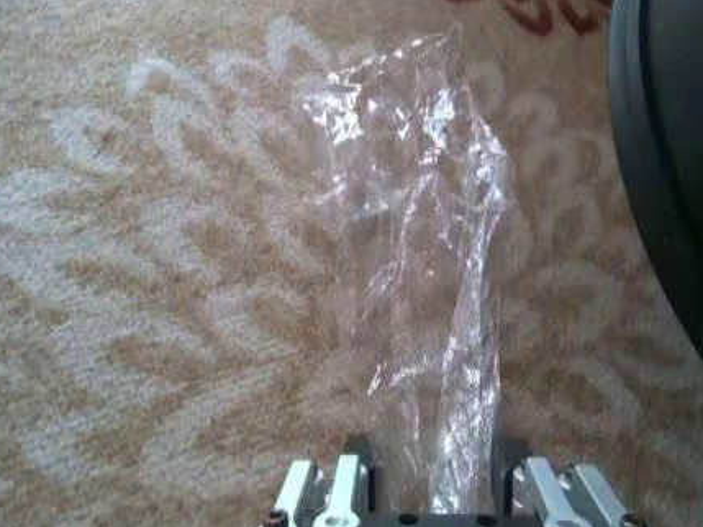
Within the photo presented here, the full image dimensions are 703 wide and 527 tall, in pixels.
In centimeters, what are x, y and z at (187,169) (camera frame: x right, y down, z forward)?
(-8.4, -3.7, 28.7)

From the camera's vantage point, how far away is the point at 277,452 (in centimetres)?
21.3

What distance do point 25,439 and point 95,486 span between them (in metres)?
0.030

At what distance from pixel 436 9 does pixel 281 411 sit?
0.300m

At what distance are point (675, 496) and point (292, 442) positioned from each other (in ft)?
0.565

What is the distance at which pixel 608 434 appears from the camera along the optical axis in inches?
9.32

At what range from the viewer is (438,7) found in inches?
16.72

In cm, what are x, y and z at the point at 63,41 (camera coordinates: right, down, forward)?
(-16.4, -9.6, 32.6)

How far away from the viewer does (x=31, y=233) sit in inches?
9.92

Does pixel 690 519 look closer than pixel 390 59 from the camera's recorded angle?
Yes

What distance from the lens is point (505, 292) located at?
274 mm

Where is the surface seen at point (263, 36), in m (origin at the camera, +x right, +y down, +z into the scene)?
(-0.057, -0.113, 0.363)

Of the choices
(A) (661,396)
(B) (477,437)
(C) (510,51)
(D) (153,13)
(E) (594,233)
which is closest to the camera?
(B) (477,437)

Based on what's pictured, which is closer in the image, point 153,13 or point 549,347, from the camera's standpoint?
point 549,347

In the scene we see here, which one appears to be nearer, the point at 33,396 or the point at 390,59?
the point at 33,396

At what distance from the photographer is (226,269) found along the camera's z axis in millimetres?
257

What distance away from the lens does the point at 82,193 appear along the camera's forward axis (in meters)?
0.268

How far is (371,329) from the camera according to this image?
0.811ft

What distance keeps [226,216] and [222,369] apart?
0.068 meters

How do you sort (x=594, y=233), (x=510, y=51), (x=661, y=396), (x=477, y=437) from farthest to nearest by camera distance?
(x=510, y=51), (x=594, y=233), (x=661, y=396), (x=477, y=437)

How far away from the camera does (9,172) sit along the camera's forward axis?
268 millimetres

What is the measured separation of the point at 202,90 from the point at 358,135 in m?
0.093

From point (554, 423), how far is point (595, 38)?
0.318m
